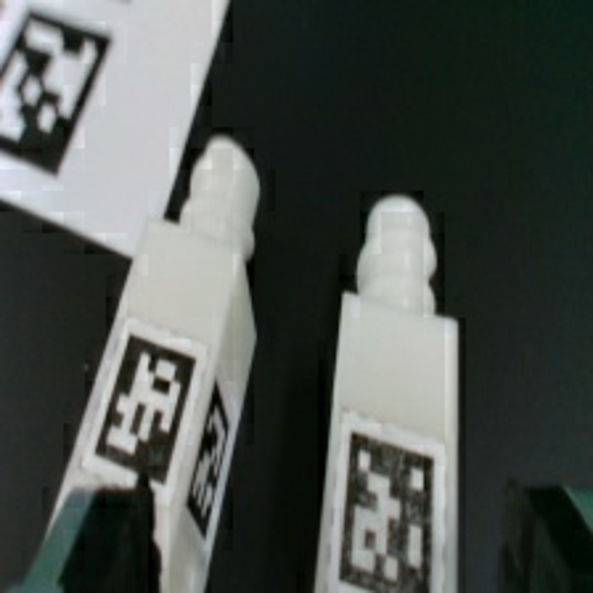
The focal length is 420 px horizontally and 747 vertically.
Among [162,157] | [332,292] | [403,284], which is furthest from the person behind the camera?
[162,157]

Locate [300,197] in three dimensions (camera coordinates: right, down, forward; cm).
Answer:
(0.0, -2.0, 16.0)

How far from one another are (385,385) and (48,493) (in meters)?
0.105

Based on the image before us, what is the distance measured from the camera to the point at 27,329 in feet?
0.486

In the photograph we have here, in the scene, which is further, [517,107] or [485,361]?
[517,107]

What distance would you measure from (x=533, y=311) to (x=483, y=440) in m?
0.034

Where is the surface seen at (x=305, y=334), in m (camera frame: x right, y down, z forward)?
(0.002, 0.008, 0.143)

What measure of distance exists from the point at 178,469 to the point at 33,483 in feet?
0.210

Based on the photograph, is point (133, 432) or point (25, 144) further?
point (25, 144)

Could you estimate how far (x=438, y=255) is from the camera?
0.150 meters

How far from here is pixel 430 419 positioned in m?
0.101

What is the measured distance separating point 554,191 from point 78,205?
0.181 metres

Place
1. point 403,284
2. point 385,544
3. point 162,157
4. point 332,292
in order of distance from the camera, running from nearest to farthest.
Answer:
point 385,544
point 403,284
point 332,292
point 162,157

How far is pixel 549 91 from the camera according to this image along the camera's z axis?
0.171 m

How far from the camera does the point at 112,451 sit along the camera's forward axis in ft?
0.336

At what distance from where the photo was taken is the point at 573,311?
14.1 centimetres

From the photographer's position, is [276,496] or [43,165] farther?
[43,165]

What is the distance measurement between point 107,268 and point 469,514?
0.132 meters

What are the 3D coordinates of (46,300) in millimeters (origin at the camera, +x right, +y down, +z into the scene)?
(-92, 2, 151)

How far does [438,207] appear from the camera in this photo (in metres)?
0.156

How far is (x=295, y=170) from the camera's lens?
16.4 cm

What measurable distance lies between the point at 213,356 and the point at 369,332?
41mm

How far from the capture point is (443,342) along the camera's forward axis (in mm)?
107
